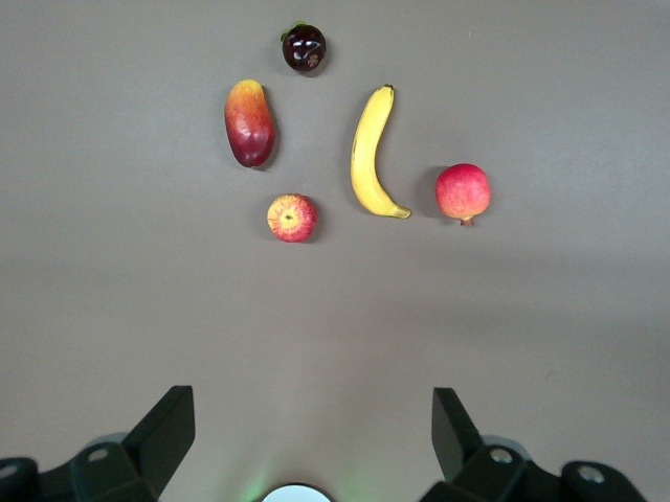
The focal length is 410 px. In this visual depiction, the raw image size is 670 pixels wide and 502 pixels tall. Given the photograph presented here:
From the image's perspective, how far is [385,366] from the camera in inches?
26.54

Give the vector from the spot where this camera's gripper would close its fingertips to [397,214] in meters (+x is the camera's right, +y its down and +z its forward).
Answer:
(0.099, -0.123, 0.446)

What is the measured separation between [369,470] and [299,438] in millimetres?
134

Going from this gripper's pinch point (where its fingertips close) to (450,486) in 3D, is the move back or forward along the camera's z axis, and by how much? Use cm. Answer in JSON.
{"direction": "back", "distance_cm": 7.8}

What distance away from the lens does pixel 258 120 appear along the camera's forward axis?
1.847ft

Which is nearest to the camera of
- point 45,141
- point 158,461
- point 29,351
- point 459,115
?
point 158,461

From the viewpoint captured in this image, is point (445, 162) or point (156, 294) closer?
point (445, 162)

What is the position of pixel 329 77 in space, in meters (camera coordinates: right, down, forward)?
(-0.013, -0.264, 0.599)

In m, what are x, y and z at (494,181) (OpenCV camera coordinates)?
(0.236, -0.112, 0.610)

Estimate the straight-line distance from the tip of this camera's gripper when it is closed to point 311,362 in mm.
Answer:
531

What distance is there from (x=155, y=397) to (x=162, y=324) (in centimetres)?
13.8

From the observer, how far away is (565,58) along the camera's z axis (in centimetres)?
57.5

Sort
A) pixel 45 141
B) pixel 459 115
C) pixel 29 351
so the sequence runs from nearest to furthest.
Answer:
1. pixel 459 115
2. pixel 45 141
3. pixel 29 351

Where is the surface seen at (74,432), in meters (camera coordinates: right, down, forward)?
(-0.479, 0.322, 0.731)

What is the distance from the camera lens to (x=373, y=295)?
65.4 centimetres

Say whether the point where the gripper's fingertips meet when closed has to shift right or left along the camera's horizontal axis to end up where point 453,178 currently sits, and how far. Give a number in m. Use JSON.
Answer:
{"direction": "right", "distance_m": 0.168}

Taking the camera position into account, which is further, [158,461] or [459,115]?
[459,115]

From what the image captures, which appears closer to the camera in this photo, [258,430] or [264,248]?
[264,248]

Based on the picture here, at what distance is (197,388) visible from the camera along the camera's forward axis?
70.1cm

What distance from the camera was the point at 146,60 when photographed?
609 mm

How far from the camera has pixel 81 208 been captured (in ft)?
2.153

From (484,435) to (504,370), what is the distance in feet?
0.400

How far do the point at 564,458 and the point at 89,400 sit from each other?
0.835 meters

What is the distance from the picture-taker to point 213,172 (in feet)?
2.080

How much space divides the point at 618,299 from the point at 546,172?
0.233 meters

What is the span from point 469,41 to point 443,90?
7.6 cm

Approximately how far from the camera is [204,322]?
67.9 cm
